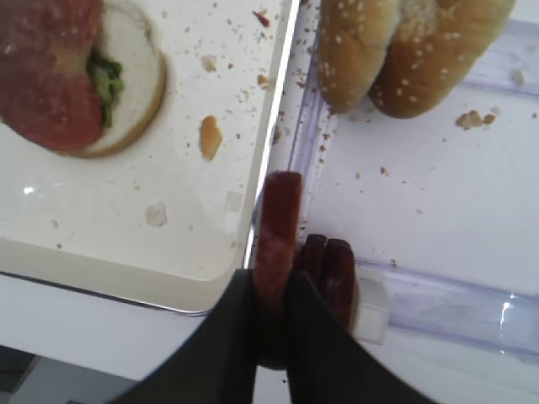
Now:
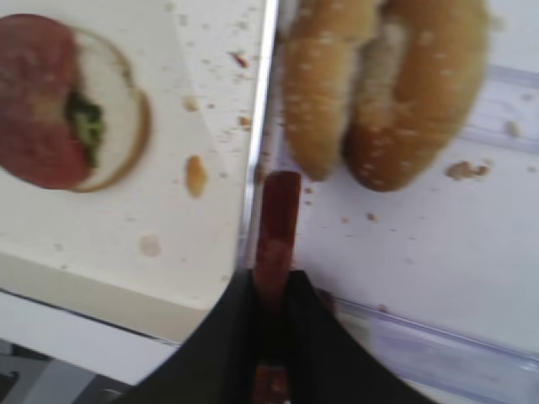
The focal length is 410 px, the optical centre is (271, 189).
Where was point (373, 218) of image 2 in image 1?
[385, 172]
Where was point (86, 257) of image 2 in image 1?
[88, 233]
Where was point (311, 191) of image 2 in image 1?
[325, 148]
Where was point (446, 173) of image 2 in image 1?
[457, 123]
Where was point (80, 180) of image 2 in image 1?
[91, 141]
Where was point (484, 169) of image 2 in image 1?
[491, 118]
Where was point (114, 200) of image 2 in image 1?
[122, 168]
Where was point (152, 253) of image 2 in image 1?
[161, 223]
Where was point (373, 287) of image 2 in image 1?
[389, 242]
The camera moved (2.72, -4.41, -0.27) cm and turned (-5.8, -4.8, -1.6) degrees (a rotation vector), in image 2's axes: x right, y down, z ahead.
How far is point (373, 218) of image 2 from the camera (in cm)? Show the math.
Match in image 1: (385, 172)
Lens distortion: small
With the camera's turn undone = (385, 172) rotated by (5.8, 4.8, 1.6) degrees = (425, 133)
Parallax in y = 133 - 218 = -85 px
Pixels from centre = 133 - 189 = -56 px
Depth = (focal length * move down - pixels from centre * move ahead) / parallax = (410 * (-4.41) - (-56) * (-0.27)) / (-85) = (-1808.1 - 15.12) / (-85) = -1823.22 / (-85) = 21.4 cm
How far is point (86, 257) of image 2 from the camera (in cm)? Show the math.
Match in image 1: (88, 233)
Lens distortion: small
With the camera's turn undone = (88, 233) rotated by (5.8, 4.8, 1.6) degrees = (128, 186)
Parallax in y = 186 - 257 = -71 px
Pixels from centre = 186 - 189 = -3 px
Depth = (focal length * move down - pixels from centre * move ahead) / parallax = (410 * (-4.41) - (-3) * (-0.27)) / (-71) = (-1808.1 - 0.81) / (-71) = -1808.91 / (-71) = 25.5 cm
